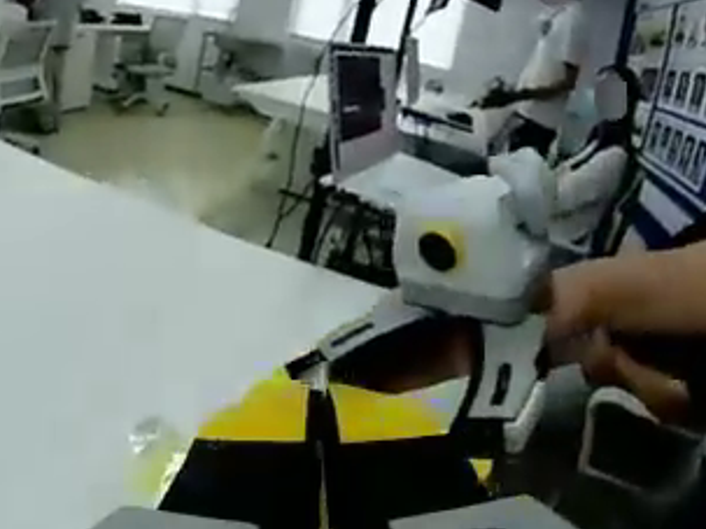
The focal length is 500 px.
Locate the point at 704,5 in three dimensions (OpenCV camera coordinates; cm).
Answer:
(217.1, -137.5, 209.4)

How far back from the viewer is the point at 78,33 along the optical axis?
3257 millimetres

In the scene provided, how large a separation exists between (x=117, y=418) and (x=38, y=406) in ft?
0.27

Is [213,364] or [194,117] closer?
[213,364]

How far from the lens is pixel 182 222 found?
0.83 m

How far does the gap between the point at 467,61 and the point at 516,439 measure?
15.352 ft

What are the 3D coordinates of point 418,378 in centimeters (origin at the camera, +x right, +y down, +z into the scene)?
(4.0, 7.0, 29.4)

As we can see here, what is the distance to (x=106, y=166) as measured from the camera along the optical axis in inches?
112.65

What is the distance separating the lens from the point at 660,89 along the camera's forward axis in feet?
9.04

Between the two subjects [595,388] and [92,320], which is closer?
[92,320]

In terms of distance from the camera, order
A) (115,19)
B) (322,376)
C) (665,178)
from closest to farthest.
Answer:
(322,376), (665,178), (115,19)

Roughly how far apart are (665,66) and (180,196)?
3324mm

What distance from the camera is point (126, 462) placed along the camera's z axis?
15.37 inches

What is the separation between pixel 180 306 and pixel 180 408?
0.19m

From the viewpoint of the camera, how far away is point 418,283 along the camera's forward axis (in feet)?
0.85

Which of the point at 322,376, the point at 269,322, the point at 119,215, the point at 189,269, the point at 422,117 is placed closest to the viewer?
the point at 322,376

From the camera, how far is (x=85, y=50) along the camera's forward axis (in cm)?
338.4

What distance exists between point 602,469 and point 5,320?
1.13 m

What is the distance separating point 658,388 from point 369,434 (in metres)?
0.99

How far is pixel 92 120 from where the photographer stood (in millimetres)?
3625

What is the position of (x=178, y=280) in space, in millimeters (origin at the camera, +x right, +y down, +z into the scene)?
(-246, 30, 673)

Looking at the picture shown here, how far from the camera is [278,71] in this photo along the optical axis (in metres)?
4.59

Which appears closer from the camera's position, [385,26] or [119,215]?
[119,215]
